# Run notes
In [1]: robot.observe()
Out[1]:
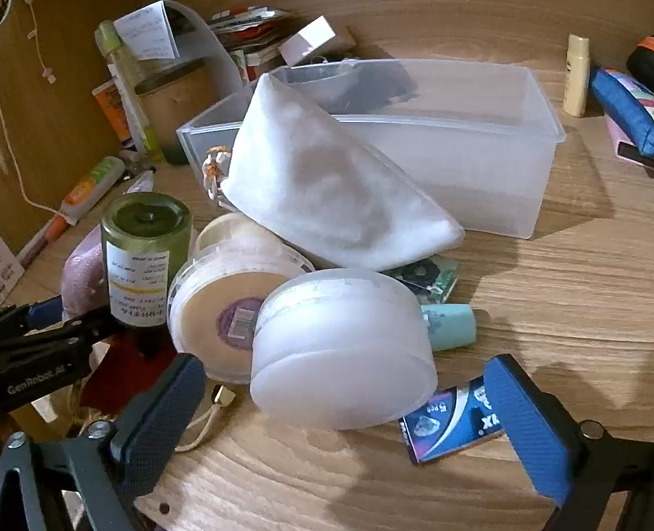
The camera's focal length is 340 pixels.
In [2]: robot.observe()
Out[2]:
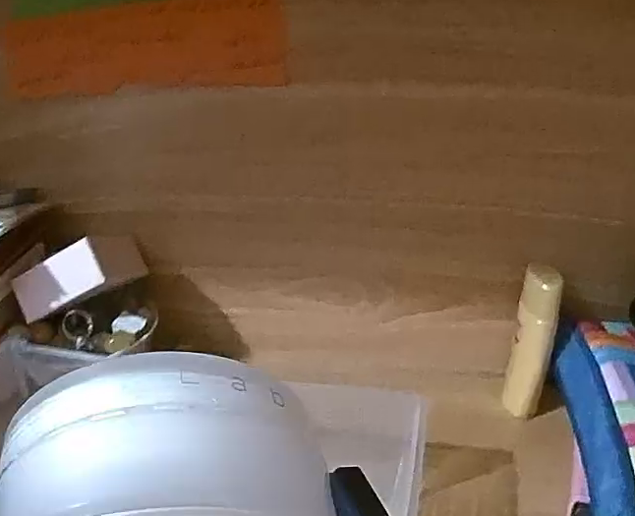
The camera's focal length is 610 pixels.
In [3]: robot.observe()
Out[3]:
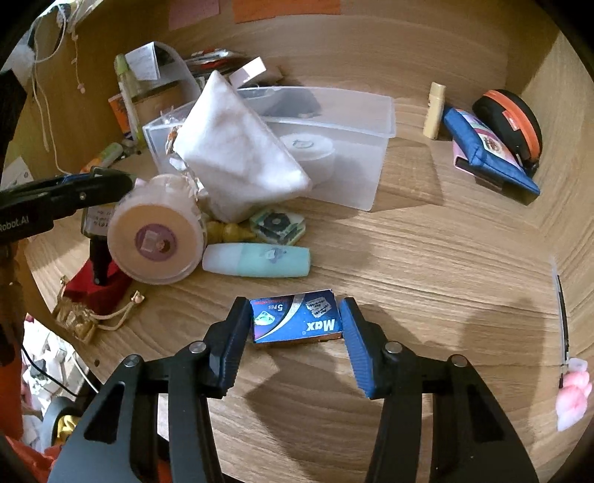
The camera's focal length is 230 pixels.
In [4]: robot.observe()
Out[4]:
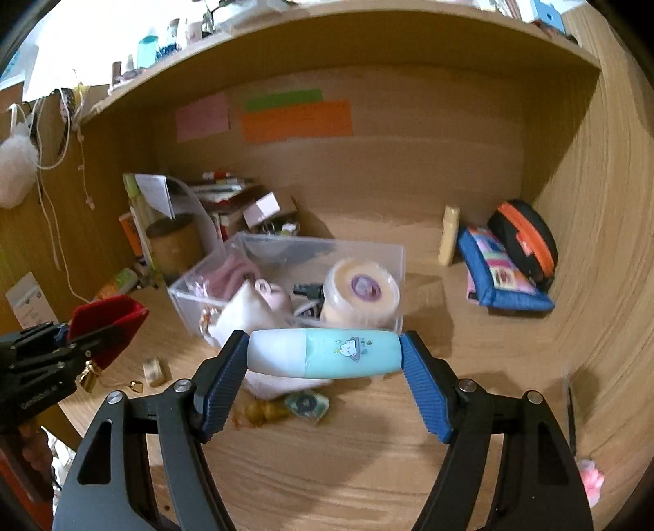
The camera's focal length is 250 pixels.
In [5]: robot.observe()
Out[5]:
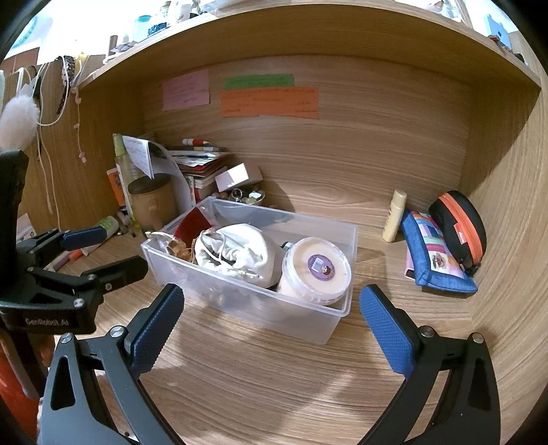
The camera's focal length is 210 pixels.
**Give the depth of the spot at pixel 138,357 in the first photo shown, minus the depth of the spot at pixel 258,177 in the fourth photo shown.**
-288 millimeters.

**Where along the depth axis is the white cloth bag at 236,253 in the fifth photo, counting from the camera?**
213 millimeters.

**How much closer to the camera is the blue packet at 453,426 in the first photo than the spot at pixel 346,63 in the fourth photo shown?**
186 millimeters.

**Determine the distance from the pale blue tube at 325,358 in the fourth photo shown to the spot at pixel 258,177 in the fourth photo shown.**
438 millimeters.

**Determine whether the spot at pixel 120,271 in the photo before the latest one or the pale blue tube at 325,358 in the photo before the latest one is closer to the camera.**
The pale blue tube at 325,358 in the photo before the latest one.

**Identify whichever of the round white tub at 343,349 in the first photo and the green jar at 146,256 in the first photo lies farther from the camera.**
The green jar.

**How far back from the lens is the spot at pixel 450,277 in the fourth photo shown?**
375 millimeters.

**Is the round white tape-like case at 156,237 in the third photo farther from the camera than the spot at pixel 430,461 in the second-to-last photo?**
No.

